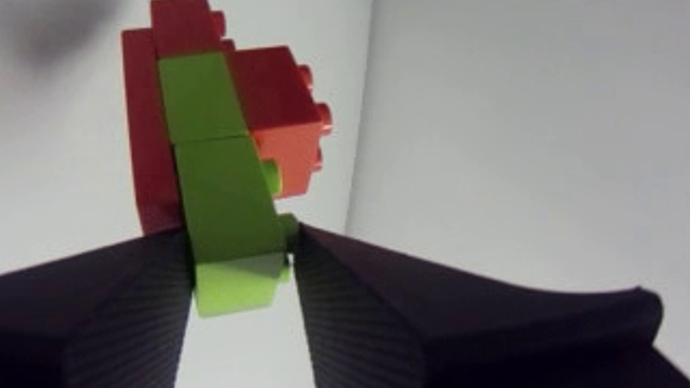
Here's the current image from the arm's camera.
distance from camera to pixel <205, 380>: 31 cm.
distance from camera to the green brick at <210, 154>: 12 cm.
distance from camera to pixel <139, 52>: 13 cm.
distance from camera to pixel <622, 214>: 61 cm.
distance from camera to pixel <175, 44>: 13 cm.
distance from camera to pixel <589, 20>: 62 cm.
